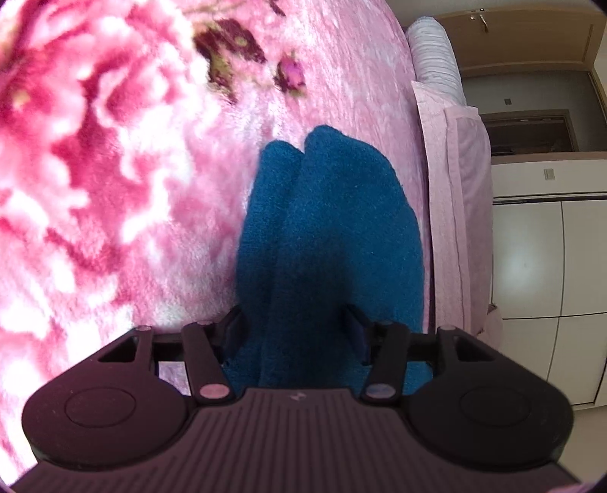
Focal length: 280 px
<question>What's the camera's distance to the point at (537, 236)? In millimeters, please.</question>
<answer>roughly 1437 millimeters</answer>
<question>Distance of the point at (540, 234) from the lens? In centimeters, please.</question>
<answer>roughly 142.2 centimeters</answer>
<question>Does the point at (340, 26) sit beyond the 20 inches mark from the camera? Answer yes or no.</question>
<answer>no</answer>
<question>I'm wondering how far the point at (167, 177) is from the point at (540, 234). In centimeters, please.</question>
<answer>roughly 213.5 centimeters</answer>
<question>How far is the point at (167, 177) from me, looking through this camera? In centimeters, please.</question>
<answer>roughly 11.0 centimeters</answer>
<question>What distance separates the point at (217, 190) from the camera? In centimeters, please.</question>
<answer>roughly 13.4 centimeters</answer>
